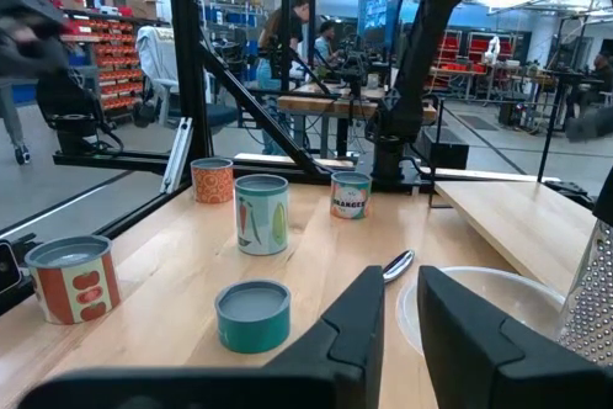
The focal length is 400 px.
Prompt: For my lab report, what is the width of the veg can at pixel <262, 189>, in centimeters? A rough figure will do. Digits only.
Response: 6

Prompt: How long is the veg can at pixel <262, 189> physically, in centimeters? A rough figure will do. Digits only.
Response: 10

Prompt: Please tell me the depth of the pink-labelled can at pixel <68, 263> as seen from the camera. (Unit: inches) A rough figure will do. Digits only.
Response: 13

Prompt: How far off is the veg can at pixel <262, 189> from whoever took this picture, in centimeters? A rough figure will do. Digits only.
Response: 50

